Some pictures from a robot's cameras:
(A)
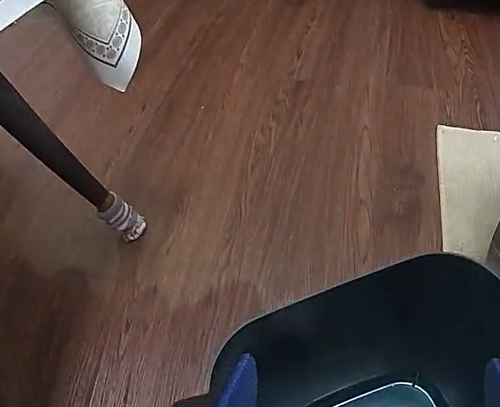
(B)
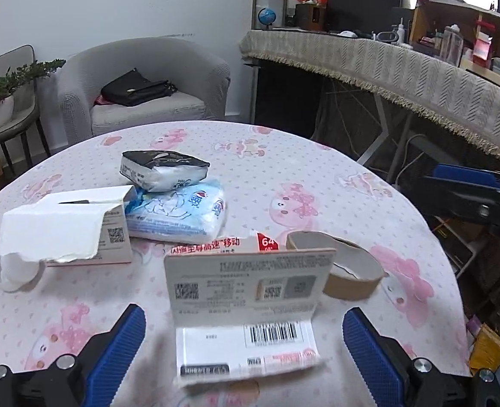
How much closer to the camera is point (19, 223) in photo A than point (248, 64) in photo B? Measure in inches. 23.2
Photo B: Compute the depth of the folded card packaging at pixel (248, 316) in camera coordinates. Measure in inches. 4.8
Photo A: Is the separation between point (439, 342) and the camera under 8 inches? no
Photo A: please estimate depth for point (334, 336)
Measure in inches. 14.4
